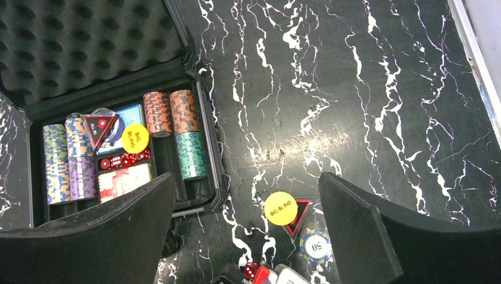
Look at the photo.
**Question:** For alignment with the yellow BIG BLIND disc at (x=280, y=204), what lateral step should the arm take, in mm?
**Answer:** Right: 53 mm.

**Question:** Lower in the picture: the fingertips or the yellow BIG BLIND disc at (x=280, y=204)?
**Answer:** The yellow BIG BLIND disc at (x=280, y=204).

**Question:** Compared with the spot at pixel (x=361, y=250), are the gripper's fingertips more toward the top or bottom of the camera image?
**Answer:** Top.

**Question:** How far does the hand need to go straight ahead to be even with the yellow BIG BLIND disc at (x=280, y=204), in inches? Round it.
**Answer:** ~4 in.

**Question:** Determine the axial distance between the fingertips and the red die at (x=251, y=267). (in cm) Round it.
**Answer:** ~2 cm.

